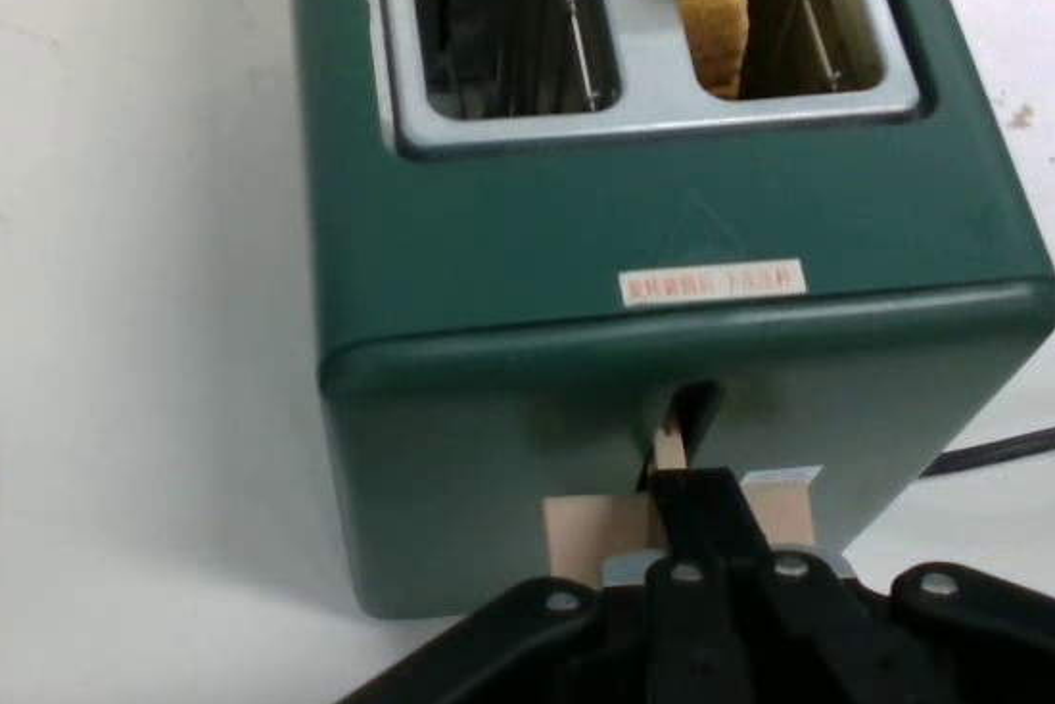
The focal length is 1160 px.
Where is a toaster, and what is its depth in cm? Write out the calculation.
Position in the image: (574, 248)
Opposite edges: (314, 282), (1038, 233)
Apparent size = √((1038 - 314)² + (282 - 233)²) = 726 px
Real size ≈ 12.4 cm
Depth = focal length × real size / apparent size = 1160 × 12.4 / 726 = 19.8 cm
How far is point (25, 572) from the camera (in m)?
0.331
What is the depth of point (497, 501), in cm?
24.2
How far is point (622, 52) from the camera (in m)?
0.212
